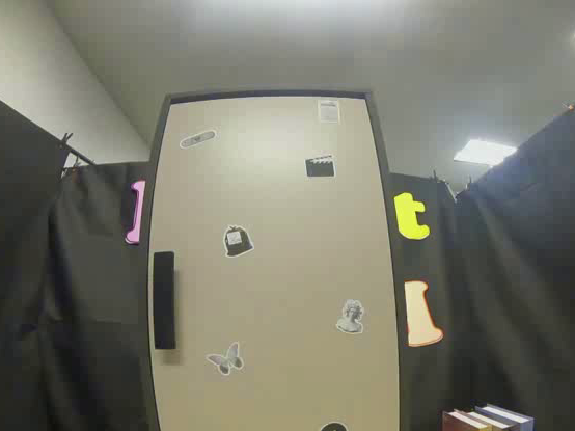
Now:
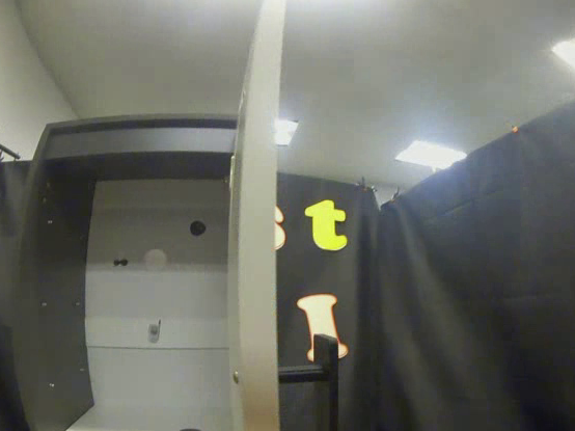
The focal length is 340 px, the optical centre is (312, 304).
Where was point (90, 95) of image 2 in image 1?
[147, 109]
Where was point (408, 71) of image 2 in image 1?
[446, 70]
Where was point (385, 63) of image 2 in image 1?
[424, 64]
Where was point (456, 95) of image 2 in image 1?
[494, 89]
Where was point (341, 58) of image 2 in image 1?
[383, 62]
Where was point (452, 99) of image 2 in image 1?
[491, 94]
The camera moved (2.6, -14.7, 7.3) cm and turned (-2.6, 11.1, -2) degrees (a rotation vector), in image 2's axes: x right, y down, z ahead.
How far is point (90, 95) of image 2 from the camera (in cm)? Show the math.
Same point in image 1: (147, 109)
Lens distortion: too large to triangulate
Depth: about 161.2 cm
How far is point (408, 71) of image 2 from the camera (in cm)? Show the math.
Same point in image 1: (446, 70)
Lens distortion: too large to triangulate
Depth: about 170.0 cm
